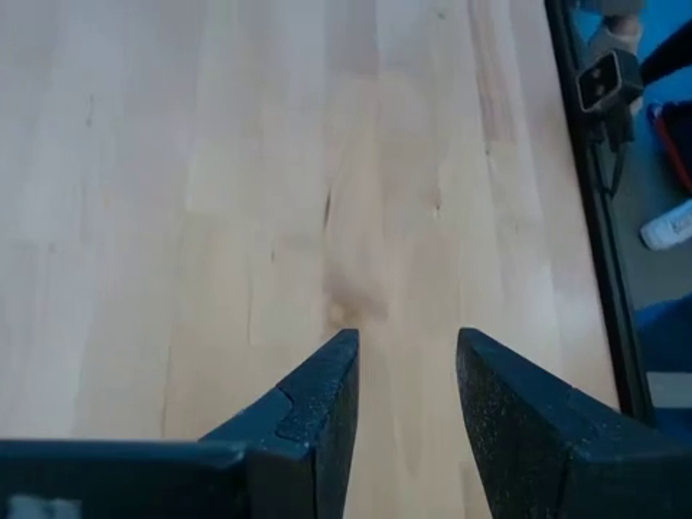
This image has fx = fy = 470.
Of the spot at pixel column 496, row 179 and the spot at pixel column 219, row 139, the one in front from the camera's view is the spot at pixel column 219, row 139.
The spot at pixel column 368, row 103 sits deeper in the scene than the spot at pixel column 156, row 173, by 0.06 meters.
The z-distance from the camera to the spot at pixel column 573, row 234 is 0.39 meters.
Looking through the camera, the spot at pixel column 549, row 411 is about 0.06 meters away.
